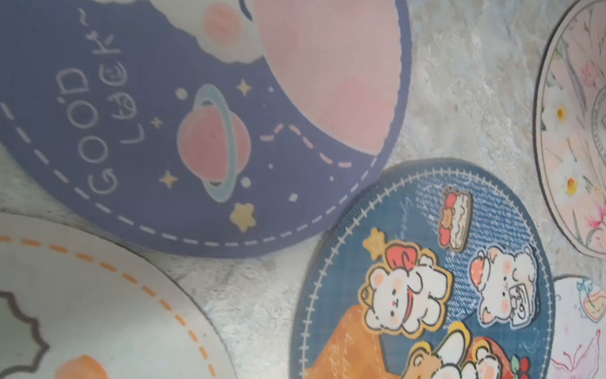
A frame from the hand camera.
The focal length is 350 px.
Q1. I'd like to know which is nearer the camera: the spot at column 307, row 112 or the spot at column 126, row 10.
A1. spot at column 126, row 10

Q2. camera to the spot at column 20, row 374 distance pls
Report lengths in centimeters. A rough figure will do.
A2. 13

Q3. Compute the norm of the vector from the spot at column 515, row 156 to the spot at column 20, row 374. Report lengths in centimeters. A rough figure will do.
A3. 25

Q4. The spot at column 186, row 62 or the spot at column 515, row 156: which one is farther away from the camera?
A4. spot at column 515, row 156

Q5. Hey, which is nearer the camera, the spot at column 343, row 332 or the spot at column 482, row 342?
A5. spot at column 343, row 332

